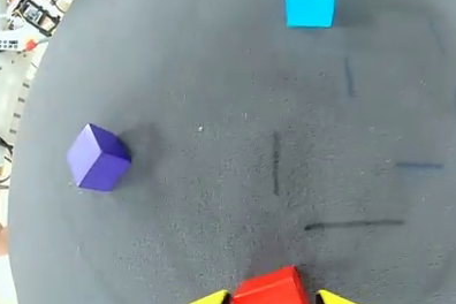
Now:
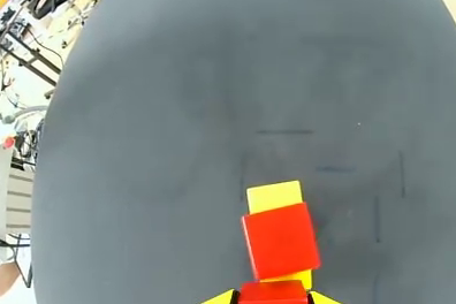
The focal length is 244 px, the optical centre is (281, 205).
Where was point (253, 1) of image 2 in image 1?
out of view
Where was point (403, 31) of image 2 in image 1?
out of view
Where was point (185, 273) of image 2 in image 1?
[200, 13]
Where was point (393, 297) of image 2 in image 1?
out of view
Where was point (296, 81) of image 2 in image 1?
out of view
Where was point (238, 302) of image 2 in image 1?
on the gripper
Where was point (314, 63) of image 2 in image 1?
out of view
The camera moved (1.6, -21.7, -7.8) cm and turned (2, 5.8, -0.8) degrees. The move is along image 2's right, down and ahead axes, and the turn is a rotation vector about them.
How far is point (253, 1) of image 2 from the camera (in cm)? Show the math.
Same point in image 1: out of view, so can't triangulate
Depth by eye ≈ 24.3 cm
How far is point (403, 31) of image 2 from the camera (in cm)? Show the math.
Same point in image 1: out of view, so can't triangulate
Depth by eye ≈ 24.7 cm
